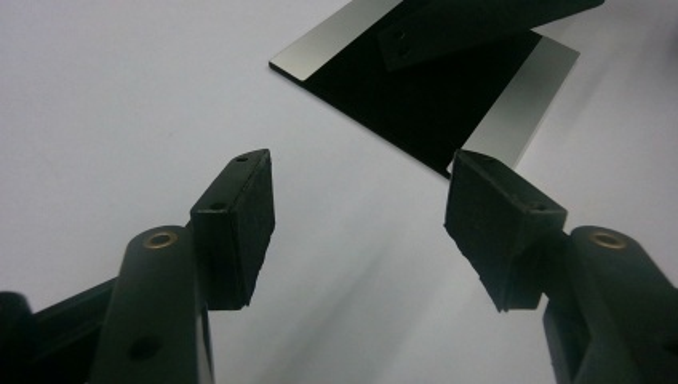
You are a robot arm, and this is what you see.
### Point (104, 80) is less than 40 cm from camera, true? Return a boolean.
true

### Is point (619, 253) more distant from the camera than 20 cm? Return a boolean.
false

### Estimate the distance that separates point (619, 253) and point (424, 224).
10.9 cm

